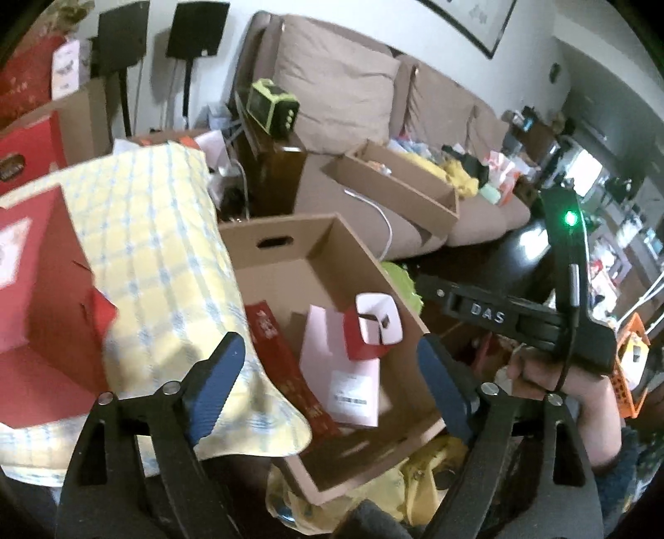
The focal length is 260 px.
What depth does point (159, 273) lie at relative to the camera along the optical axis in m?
0.185

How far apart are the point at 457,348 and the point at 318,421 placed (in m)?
0.975

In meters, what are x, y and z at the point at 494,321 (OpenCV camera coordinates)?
(0.098, 0.032, 0.127)

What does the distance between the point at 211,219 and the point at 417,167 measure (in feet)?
2.494

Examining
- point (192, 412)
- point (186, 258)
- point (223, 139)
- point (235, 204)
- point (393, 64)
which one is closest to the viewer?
point (192, 412)

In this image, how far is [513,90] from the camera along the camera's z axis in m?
1.539

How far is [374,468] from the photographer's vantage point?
0.194m

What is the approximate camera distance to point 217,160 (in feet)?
2.122

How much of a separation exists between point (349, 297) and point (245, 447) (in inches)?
13.81

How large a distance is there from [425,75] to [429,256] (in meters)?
0.988

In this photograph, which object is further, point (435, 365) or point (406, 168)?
point (406, 168)

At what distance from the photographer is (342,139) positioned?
32.70 inches

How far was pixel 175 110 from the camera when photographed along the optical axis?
77.6 centimetres

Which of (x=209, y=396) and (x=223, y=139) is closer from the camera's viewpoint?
(x=209, y=396)

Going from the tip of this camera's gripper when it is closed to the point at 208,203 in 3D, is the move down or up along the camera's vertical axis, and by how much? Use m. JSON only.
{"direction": "up", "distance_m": 0.113}

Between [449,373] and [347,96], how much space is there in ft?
3.115

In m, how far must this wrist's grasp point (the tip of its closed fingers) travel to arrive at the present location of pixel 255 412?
0.085

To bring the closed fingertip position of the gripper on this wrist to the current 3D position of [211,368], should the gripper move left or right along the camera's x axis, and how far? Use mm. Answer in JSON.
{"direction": "left", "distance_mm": 43}

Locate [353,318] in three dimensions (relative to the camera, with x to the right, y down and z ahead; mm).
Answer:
(33, 72, 350)

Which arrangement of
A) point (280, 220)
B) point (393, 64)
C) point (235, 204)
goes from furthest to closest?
point (393, 64), point (235, 204), point (280, 220)

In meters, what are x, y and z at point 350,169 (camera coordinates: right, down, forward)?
(0.057, -0.274, 0.687)

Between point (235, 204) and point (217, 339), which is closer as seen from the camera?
point (217, 339)

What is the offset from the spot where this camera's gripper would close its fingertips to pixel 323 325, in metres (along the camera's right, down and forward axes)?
(-0.008, 0.054, 0.249)

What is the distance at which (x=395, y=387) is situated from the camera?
38.0 cm

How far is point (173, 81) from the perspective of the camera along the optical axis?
2.202 feet

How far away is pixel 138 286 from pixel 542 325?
289 mm

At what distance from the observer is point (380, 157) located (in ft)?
2.737
